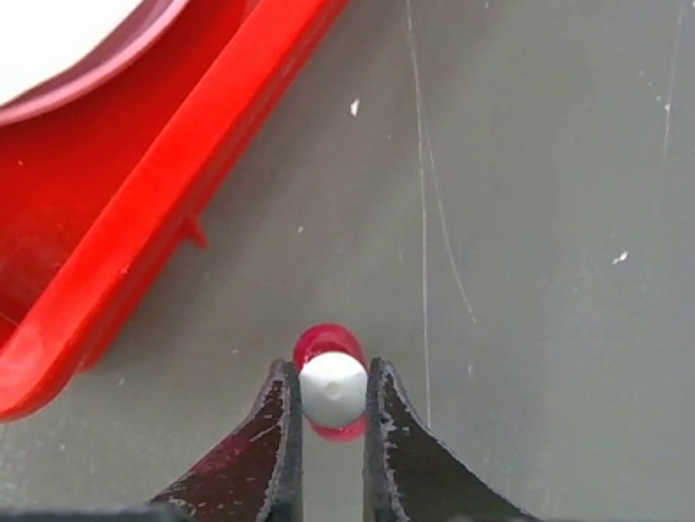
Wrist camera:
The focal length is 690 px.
Question: Which one is less deep in the scene, the point at [143, 25] or the point at [222, 478]? Return JSON.
Answer: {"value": "point at [222, 478]"}

Question: What depth would a depth sensor at the camera report for the point at [83, 297] in centimeters? Return JSON.
Answer: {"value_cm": 15.8}

Question: what is the distance from camera to the point at [648, 505] minus the distance to the point at [209, 139]
(Unit: centimeters) Return JSON.
Answer: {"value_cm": 5.7}

Question: Which object has the greater depth, the point at [271, 21] or the point at [515, 435]? Return JSON.
Answer: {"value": "point at [515, 435]"}

Question: How far is the point at [648, 505] to the point at [143, 25] in centimeters? Return JSON.
Answer: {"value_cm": 23.1}

Question: Checking: how far is the point at [271, 21] from the point at [209, 139] in centimeters? Return JSON.
Answer: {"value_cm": 3.6}

